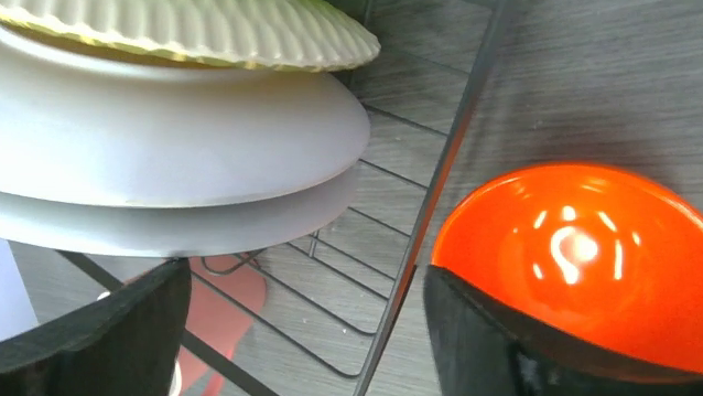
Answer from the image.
- camera-to-ribbed tan plate located at <141, 8> distance (inches): 5
- lateral gap from the fingertips to the ribbed tan plate located at <141, 8> (inches; positive means right): -2
